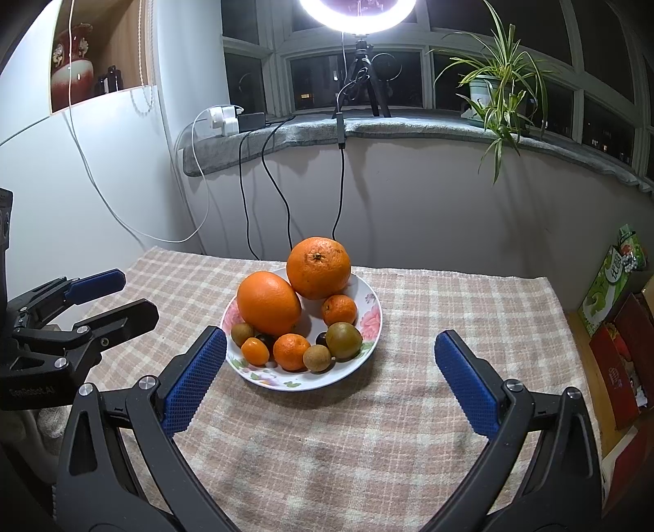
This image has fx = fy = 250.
Question: Which of the bench seen at <450, 295> and the brown kiwi-like fruits seen at <242, 334> is at the greater distance from the camera?
[A] the bench [B] the brown kiwi-like fruits
Answer: [A] the bench

Question: Verify: the spot at pixel <495, 391> has smaller depth from the camera than the flowered plate seen at <370, 323>.
[A] Yes [B] No
Answer: [A] Yes

Question: What is the distance between the camera and the spot at pixel <384, 52>?
[A] 33.1 inches [B] 70.2 inches
Answer: [A] 33.1 inches

Question: Determine whether the spot at pixel <402, 176> is located at a distance greater than 10 inches from the camera.
[A] Yes [B] No
Answer: [A] Yes

Question: Distance of the spot at pixel <512, 261> from the lens?
[A] 18.7 inches [B] 37.2 inches [C] 9.4 inches
Answer: [A] 18.7 inches

Question: Determine the distance from the spot at pixel <361, 350> to the flowered plate seen at <370, 323>.
[A] 0.1 inches [B] 1.3 inches [C] 0.6 inches [D] 0.3 inches
Answer: [B] 1.3 inches

